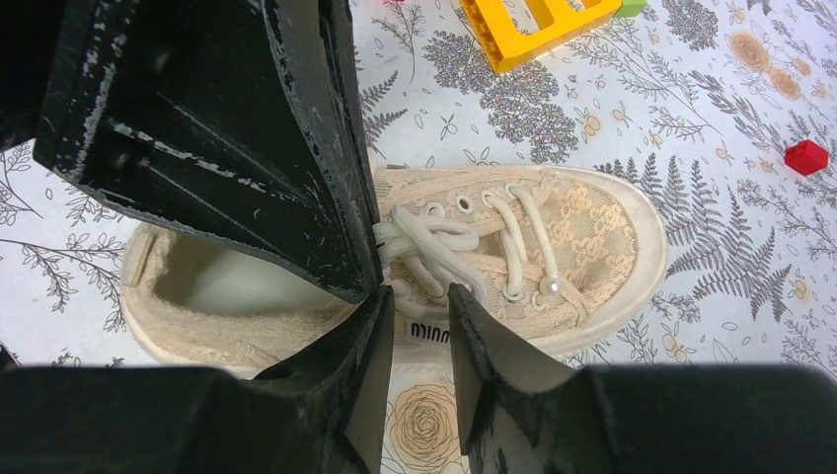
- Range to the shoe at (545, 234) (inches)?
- roughly 7.1 inches
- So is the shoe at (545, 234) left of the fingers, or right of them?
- right
